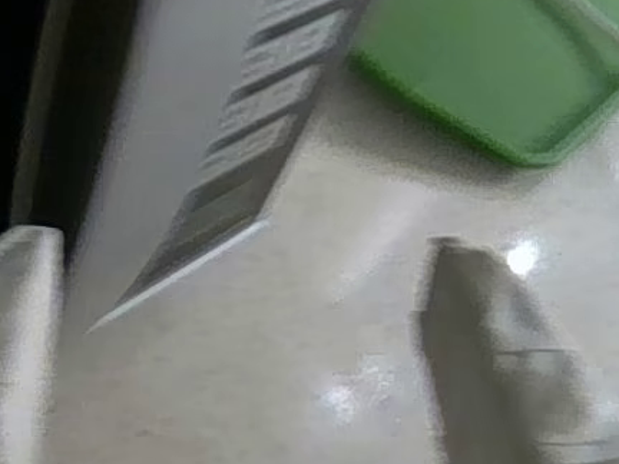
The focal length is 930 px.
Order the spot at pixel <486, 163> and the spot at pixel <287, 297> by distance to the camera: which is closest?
The closer one is the spot at pixel <287, 297>.

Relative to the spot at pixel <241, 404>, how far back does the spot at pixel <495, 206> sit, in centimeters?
Approximately 14.1 centimeters.

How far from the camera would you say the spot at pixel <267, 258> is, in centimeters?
It's about 35.7 centimeters away.

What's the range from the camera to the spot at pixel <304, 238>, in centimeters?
37.3 centimeters, roughly.

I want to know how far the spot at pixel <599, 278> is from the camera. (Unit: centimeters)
Roughly 45.3 centimeters.

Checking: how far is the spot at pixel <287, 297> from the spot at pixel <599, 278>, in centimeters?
~17.5 centimeters

